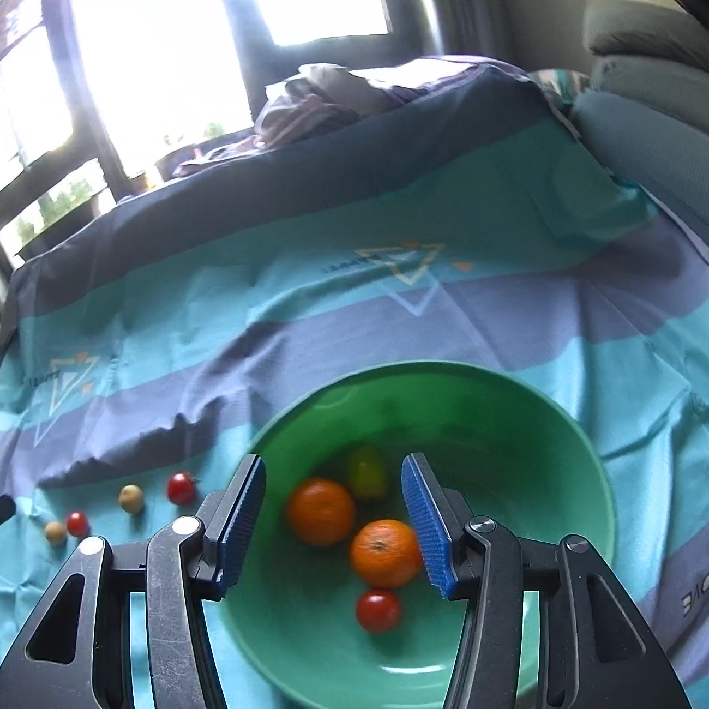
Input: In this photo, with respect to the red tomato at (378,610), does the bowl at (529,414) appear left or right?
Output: Right.
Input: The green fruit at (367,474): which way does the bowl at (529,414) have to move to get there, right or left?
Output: Left.
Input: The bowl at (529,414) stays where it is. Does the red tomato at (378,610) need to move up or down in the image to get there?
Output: Up.
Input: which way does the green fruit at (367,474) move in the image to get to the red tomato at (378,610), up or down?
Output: Down.
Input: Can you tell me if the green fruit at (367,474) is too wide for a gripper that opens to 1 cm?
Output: Yes.
